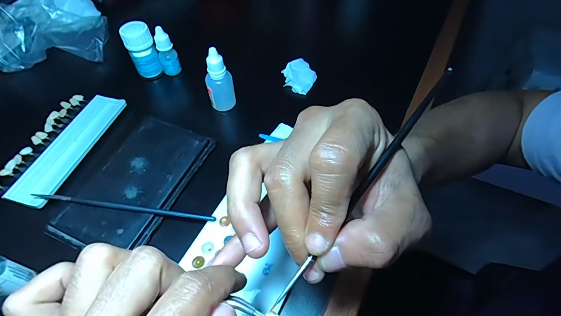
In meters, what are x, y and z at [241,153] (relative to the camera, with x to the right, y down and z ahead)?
(-0.020, -0.003, 0.159)

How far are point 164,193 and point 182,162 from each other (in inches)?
1.45

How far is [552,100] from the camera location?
29.7 cm

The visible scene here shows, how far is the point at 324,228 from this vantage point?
5.56 inches

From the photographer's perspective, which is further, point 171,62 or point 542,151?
point 171,62

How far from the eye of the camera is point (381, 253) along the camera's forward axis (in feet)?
0.439

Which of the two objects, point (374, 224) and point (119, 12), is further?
point (119, 12)

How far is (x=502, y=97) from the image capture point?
1.026 ft

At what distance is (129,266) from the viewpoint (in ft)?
0.463

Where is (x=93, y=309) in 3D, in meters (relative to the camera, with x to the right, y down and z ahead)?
(-0.079, 0.064, 0.130)

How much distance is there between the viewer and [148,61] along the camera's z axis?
39.1 centimetres

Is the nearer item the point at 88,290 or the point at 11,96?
the point at 88,290

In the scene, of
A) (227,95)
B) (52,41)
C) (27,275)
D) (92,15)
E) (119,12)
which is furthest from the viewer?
(119,12)

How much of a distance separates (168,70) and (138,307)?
1.105 feet

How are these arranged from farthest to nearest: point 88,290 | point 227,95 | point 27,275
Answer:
point 227,95 → point 27,275 → point 88,290

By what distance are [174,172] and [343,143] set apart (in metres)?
0.221

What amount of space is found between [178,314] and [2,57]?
1.529 feet

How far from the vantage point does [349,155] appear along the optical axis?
0.436ft

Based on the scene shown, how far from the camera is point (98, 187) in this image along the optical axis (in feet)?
0.977

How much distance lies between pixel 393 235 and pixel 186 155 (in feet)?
0.783

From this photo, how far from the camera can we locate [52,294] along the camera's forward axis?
147mm

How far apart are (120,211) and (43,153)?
137 mm

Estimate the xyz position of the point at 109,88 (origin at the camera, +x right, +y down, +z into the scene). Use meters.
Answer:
(-0.247, -0.100, 0.444)
